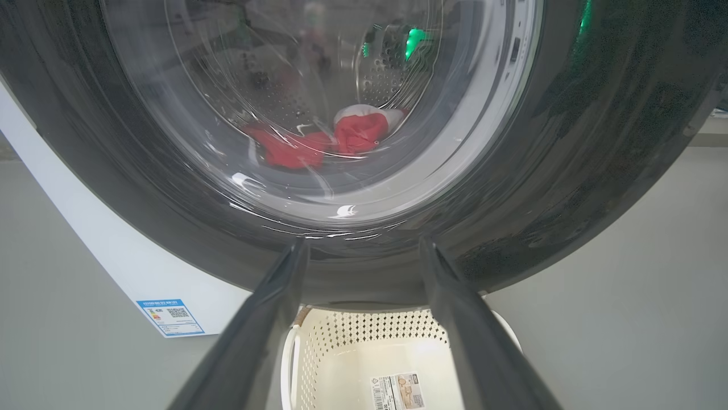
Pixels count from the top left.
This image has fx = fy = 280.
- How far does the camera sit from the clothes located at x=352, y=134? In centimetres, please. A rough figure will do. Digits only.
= 37
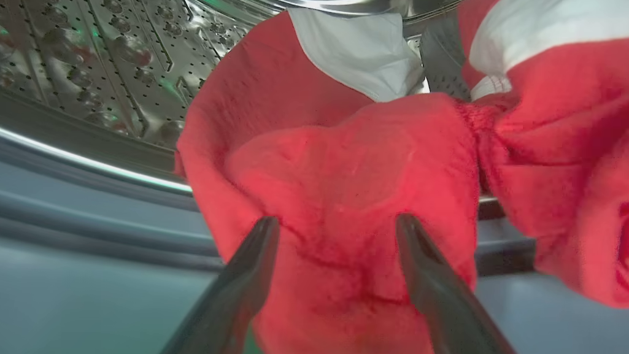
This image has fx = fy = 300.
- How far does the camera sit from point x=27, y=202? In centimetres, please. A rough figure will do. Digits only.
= 11
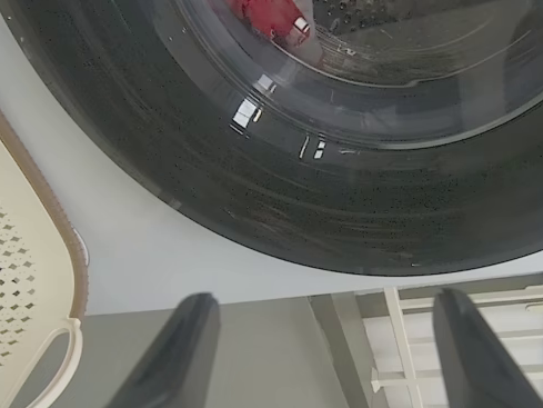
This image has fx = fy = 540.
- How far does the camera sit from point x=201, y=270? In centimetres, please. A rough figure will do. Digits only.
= 55
